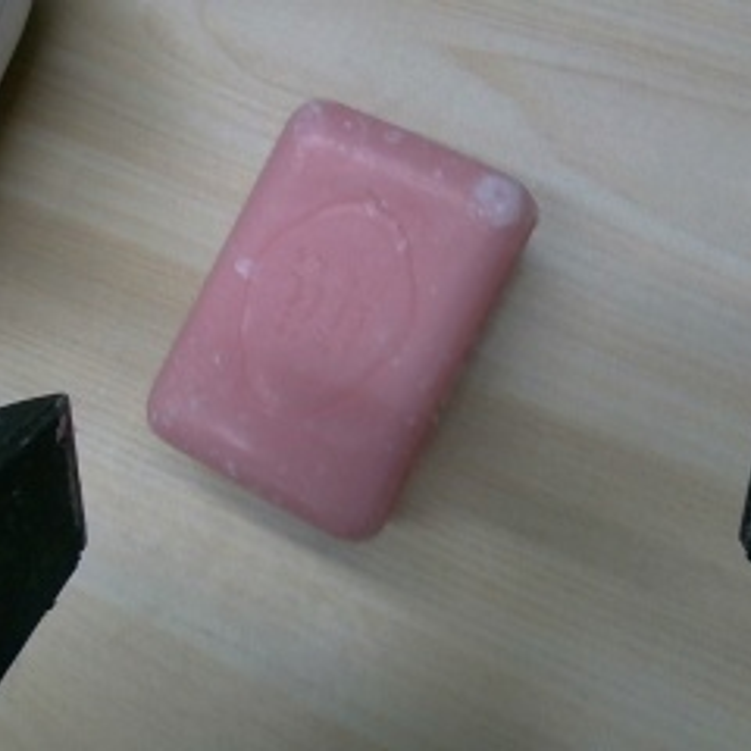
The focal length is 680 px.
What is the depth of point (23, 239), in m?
0.176
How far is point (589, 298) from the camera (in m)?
0.152
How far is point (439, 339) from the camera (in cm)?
12.8
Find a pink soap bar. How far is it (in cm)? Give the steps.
Pixel: (386, 226)
Opposite edges: (253, 486), (425, 142)
Span in the image = √((425 - 253)² + (486 - 142)²) = 385 px
Actual span ≈ 7.5 cm
Depth = focal length × actual span / span in the image = 680 × 7.5 / 385 = 13.2 cm
